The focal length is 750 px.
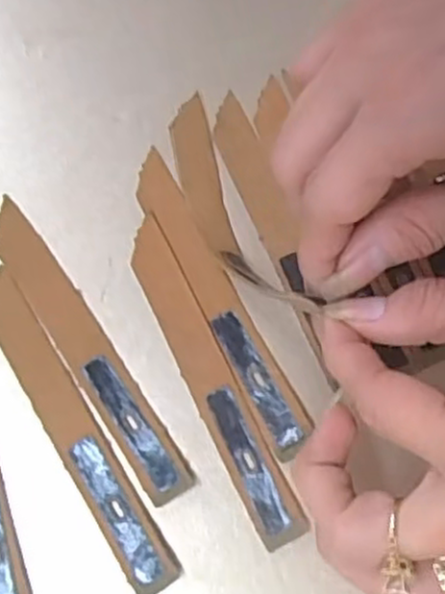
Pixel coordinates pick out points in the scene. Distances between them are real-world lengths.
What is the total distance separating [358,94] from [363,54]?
1.1 cm

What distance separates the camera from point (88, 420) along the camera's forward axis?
0.27 m

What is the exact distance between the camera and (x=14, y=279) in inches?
11.09

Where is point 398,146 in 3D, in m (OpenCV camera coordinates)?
(0.045, -0.039, 0.193)

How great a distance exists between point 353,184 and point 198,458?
0.384 ft

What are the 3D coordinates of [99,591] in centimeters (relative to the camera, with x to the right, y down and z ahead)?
(-4.2, 10.0, 25.4)

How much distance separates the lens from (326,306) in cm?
23.2

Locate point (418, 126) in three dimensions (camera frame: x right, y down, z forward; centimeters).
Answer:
(5.0, -4.3, 18.9)

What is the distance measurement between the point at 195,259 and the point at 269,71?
0.285 ft

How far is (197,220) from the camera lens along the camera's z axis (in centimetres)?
28.2

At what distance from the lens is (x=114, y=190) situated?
293 millimetres

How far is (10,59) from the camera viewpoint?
0.31 metres

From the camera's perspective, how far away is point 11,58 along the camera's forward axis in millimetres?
307

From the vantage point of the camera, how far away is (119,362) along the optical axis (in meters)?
0.27

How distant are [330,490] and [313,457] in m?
0.01

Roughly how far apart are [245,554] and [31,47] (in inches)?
8.45

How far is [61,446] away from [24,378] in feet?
0.09

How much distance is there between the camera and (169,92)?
0.990 ft
